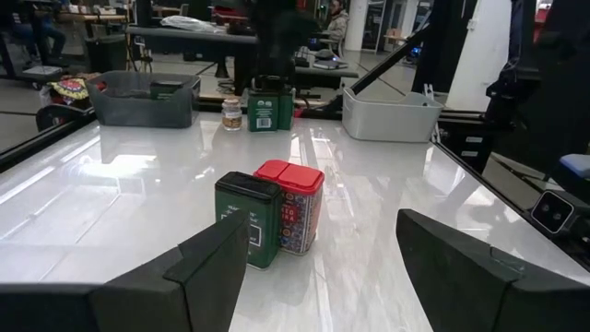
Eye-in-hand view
In camera coordinates, the red-topped paprika tin at pixel (300, 179) has a depth of 28.9 centimetres.
